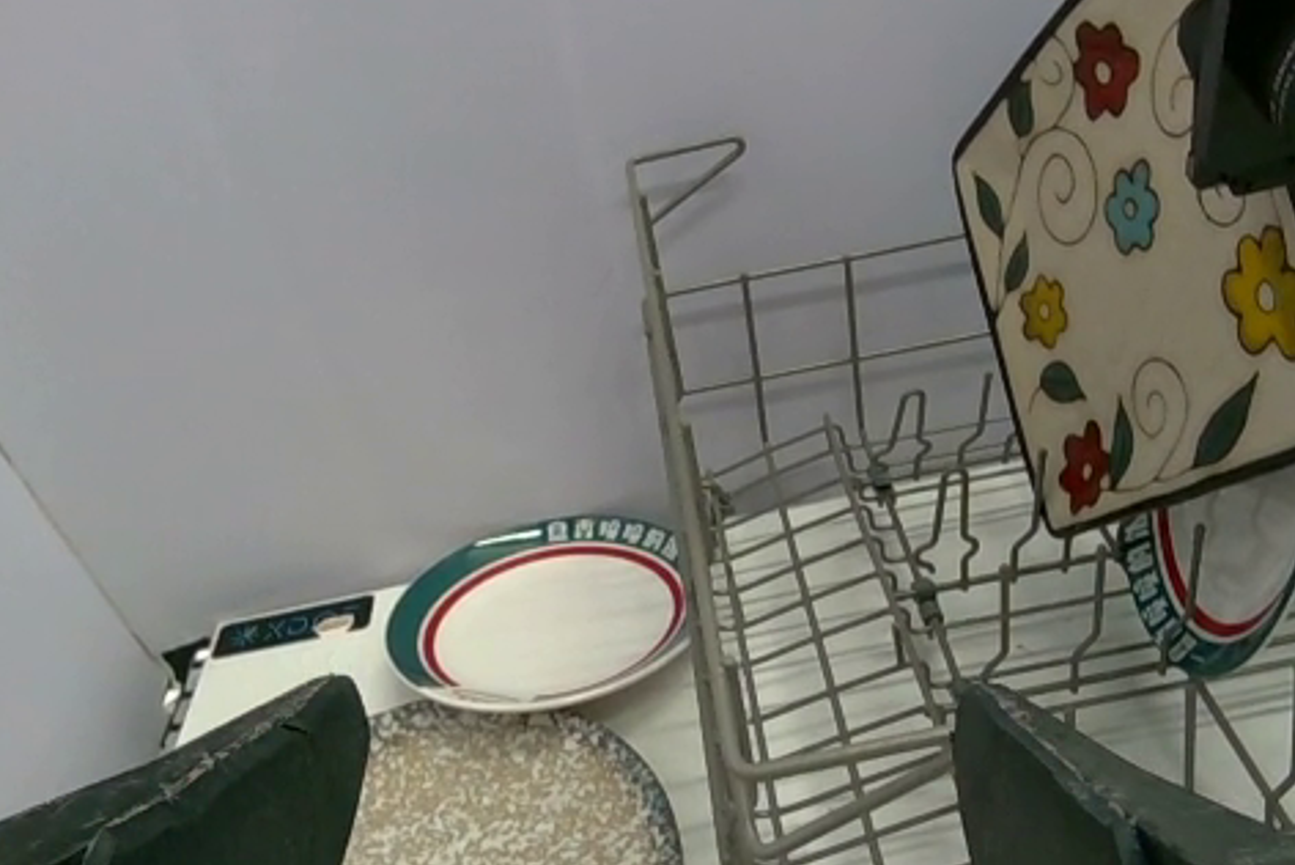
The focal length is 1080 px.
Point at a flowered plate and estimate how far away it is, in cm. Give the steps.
Location: (1153, 221)
Opposite edges: (1067, 8), (1214, 488)
Size in pixels = √((1214 - 1067)² + (488 - 8)²) = 502 px
Real size ≈ 21.4 cm
Distance = focal length × real size / size in pixels = 1080 × 21.4 / 502 = 46.0 cm
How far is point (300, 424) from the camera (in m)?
0.656
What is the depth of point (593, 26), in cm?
53.6
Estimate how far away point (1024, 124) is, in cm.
49.8
